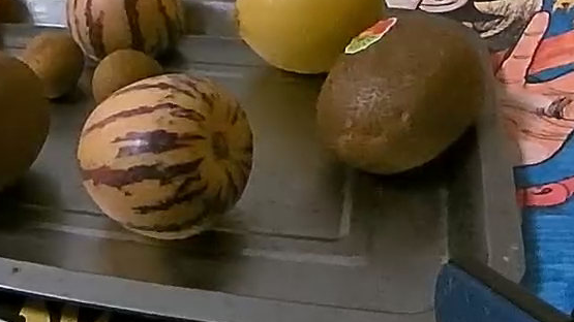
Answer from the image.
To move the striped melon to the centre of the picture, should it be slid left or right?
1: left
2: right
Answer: 2
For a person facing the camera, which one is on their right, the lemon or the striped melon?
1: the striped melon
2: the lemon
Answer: 1
